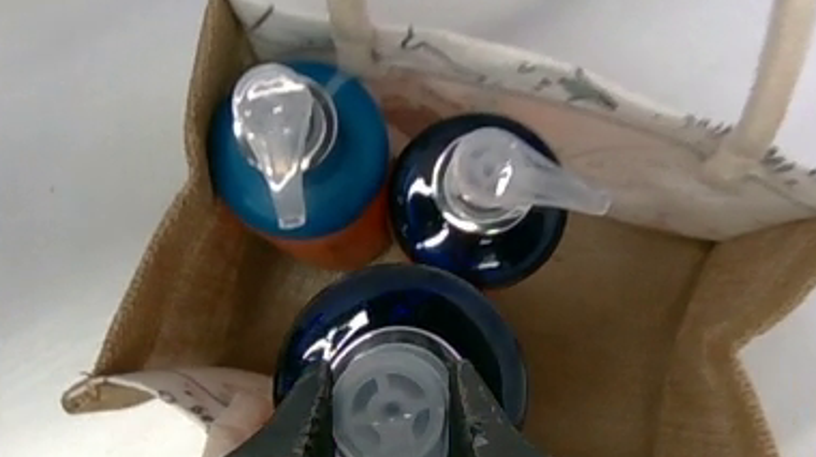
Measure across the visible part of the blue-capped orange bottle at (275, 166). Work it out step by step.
Physical size ~ 5.2 cm
Endpoints: (211, 166), (387, 166)
Size in the image = 387 - 211 = 176 px
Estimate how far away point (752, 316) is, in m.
0.24
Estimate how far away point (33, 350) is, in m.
0.38
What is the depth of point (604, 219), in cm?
38.4
